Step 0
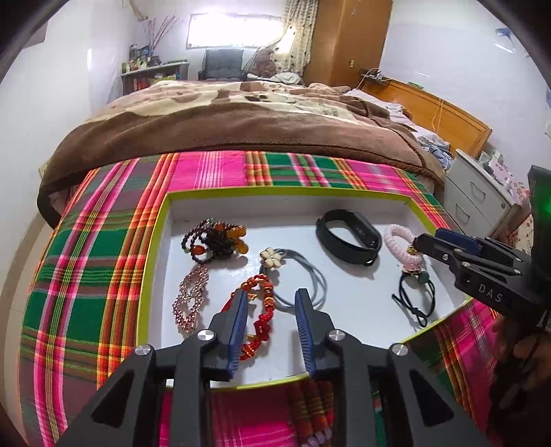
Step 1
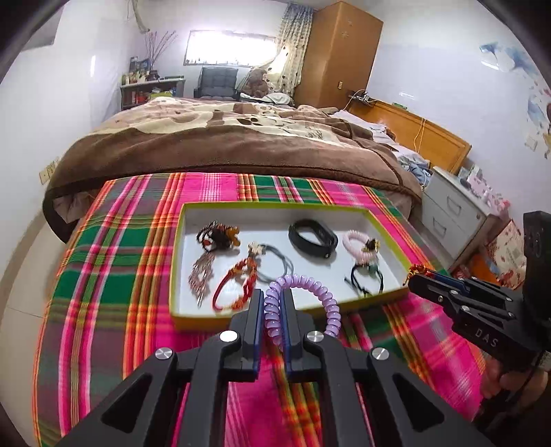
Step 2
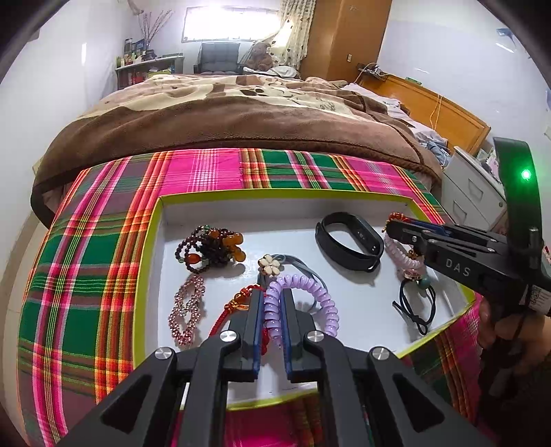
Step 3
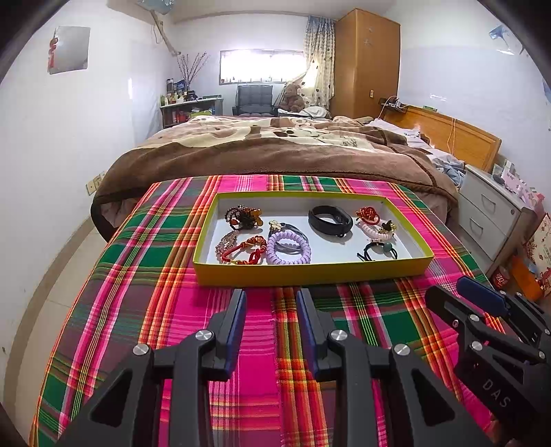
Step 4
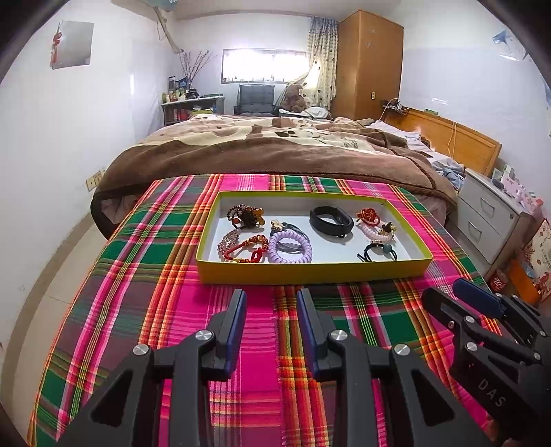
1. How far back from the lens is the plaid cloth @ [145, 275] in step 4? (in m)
0.210
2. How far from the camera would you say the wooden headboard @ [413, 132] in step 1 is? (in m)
1.253
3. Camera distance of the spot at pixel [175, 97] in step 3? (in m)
2.031
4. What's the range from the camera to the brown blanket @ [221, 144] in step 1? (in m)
0.659
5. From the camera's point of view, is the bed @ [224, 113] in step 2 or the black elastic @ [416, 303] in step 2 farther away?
bed
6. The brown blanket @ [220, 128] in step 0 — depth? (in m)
0.538
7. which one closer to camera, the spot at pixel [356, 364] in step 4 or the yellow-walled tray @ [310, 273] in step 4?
spot at pixel [356, 364] in step 4
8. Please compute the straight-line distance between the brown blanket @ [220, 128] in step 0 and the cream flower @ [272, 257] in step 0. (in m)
0.534
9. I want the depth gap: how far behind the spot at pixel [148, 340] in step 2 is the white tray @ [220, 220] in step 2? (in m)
0.083
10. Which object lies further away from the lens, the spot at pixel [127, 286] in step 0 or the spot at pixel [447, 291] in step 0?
spot at pixel [447, 291] in step 0
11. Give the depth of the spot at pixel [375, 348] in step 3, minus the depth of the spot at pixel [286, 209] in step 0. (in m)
-0.132
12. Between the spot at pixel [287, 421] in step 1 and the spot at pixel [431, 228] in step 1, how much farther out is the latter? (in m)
0.771
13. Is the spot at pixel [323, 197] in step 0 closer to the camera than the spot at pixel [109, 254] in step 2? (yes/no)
No.
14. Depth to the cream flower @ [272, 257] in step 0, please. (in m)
0.155
